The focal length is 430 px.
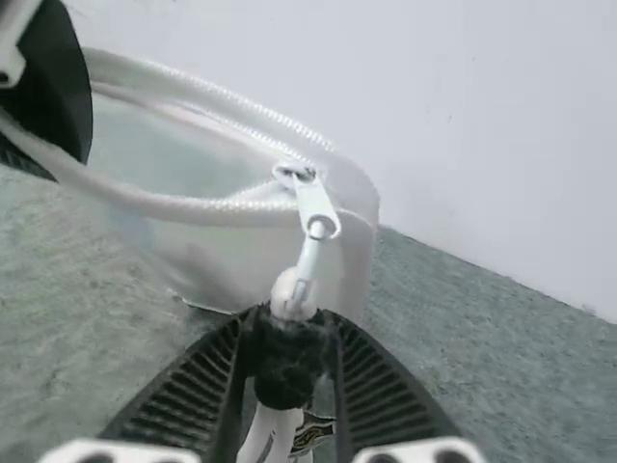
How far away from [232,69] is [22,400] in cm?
40.1

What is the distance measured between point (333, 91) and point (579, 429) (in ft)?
1.156

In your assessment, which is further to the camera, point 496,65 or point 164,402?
point 496,65

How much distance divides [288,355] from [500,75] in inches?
12.97

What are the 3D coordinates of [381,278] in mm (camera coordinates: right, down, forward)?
(54, 40, 371)

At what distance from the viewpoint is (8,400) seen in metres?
0.221

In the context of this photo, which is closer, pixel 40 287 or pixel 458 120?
pixel 40 287

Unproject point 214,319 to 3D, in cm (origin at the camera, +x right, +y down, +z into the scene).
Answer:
(-6.8, 5.8, 28.9)

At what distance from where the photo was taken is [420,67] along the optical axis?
391 mm

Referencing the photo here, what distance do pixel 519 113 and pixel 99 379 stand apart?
35.5cm

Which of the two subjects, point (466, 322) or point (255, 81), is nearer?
point (466, 322)

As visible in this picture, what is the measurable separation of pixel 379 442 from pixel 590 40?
347 mm

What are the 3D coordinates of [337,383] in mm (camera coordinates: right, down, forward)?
(5, 35, 100)

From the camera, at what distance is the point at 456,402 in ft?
0.895

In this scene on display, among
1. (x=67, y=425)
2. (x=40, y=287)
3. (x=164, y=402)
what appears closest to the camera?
(x=164, y=402)

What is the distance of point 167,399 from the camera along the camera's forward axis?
89mm

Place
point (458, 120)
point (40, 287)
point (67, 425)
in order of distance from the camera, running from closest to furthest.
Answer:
point (67, 425)
point (40, 287)
point (458, 120)

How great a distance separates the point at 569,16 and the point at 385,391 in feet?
1.117

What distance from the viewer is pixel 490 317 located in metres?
0.349

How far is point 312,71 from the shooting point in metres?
0.453

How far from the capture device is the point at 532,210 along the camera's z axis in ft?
1.215

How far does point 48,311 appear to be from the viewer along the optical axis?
277mm

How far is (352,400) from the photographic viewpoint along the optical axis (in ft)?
0.306
